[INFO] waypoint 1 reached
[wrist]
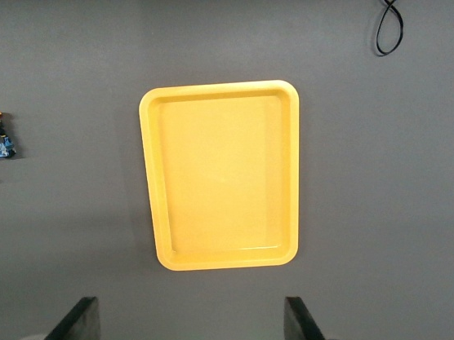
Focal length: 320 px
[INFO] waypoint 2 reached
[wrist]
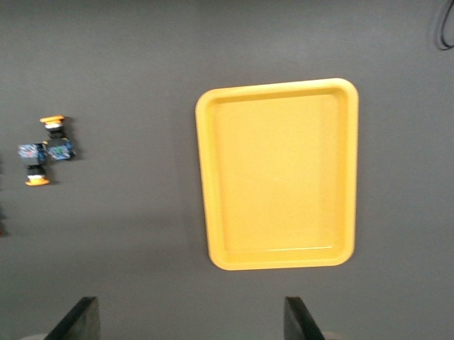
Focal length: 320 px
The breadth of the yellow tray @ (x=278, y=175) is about 26.8 cm.
